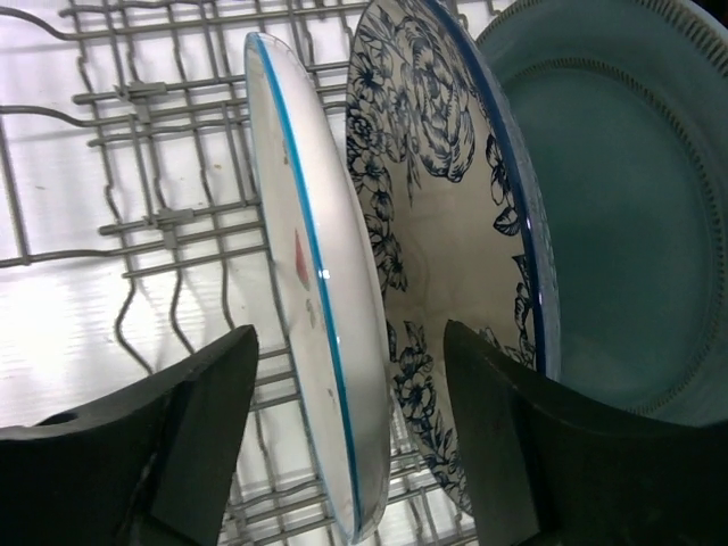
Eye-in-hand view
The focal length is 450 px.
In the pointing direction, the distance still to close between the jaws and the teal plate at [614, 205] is 2 in.
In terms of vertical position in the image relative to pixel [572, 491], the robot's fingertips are further up.
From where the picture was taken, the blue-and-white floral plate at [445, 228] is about 7 in away.
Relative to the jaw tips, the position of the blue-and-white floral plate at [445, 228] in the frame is higher.
